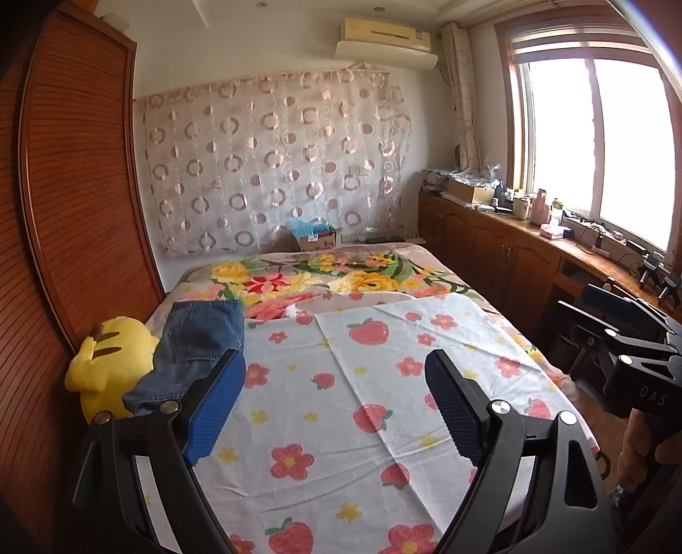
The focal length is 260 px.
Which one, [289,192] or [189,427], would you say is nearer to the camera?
[189,427]

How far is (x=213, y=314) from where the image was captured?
1.416 feet

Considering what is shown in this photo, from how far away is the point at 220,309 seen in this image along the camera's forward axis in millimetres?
443

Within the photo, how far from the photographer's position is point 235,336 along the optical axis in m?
0.419

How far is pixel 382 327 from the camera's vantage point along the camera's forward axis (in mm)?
510

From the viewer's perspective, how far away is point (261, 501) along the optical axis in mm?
221

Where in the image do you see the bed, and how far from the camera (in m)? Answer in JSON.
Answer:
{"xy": [490, 324], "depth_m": 0.500}

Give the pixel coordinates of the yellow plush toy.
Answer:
[111, 362]

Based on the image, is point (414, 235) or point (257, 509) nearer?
point (257, 509)

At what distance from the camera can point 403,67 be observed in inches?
65.88

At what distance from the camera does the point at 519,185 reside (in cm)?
159.0

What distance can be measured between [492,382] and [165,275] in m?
2.560

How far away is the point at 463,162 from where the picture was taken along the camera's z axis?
1.893 metres

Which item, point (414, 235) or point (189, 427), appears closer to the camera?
point (189, 427)

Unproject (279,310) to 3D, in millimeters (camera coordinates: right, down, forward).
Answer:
(-224, 94, 1070)

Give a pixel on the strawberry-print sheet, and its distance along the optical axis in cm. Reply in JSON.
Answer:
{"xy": [341, 384], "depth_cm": 38.9}

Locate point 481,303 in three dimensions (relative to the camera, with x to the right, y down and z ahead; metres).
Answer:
(0.671, 0.071, 1.065)

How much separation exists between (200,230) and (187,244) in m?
0.181

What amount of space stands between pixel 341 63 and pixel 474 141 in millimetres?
1293

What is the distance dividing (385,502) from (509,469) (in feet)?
0.865
